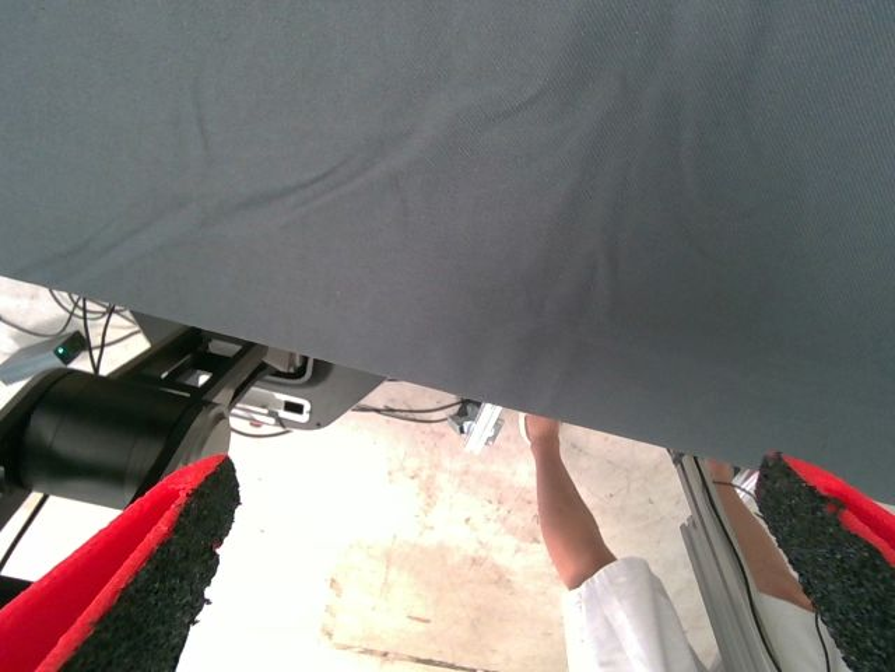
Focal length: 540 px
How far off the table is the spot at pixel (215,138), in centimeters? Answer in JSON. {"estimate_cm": 0.0}
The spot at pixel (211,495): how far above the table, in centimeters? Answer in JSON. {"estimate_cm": 14.7}
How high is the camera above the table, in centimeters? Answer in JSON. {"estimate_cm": 20.3}
